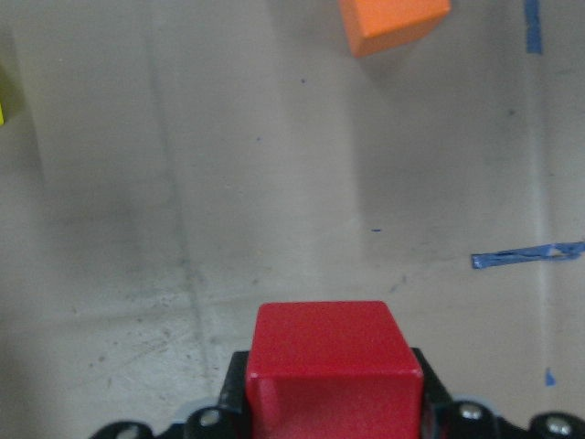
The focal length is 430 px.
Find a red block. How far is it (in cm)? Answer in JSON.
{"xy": [334, 372], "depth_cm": 11.9}
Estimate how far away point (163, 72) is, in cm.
28.3
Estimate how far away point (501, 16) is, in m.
0.274
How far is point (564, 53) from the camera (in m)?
0.277
